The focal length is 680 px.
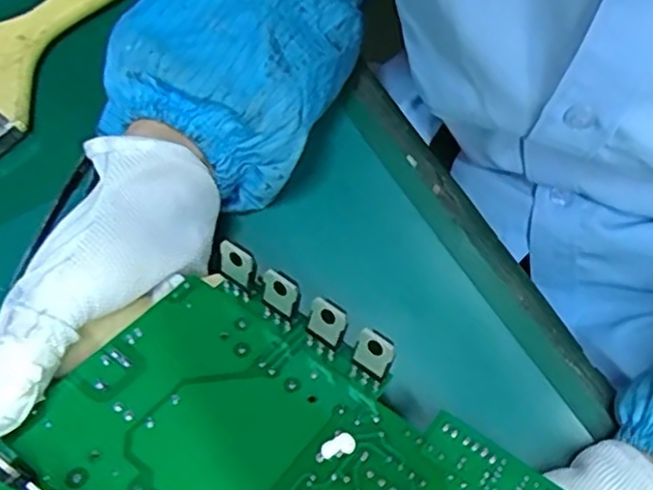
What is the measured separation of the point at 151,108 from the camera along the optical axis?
320 mm

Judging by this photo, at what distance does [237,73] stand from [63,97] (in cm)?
14.4

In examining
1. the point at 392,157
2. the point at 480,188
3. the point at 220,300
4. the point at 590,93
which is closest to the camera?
the point at 590,93

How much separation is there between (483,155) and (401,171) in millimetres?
47

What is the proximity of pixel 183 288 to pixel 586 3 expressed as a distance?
0.192 metres

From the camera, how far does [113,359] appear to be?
0.888 feet

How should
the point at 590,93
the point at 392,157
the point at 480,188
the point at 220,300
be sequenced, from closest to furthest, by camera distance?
the point at 590,93 < the point at 220,300 < the point at 392,157 < the point at 480,188

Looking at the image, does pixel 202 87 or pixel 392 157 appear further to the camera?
pixel 392 157

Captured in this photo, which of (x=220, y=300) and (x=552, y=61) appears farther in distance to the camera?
(x=220, y=300)

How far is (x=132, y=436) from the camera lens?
253mm

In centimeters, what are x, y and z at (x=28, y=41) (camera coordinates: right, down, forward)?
(-16.2, -11.4, 40.7)

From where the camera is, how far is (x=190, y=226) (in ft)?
1.022

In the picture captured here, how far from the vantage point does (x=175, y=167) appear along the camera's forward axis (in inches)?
12.14

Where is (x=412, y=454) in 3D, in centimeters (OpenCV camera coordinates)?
(3.3, 7.8, 25.1)

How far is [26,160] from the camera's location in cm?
40.8

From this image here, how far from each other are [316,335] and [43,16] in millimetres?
265

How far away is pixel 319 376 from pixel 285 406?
1.7 centimetres

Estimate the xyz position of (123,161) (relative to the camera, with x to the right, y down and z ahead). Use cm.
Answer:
(-8.1, -3.4, 29.4)

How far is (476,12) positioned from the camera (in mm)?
248

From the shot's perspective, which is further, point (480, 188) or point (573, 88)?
point (480, 188)

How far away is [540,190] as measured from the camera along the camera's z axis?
1.240ft

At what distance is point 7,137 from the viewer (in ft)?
1.279

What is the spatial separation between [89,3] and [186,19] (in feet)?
0.395
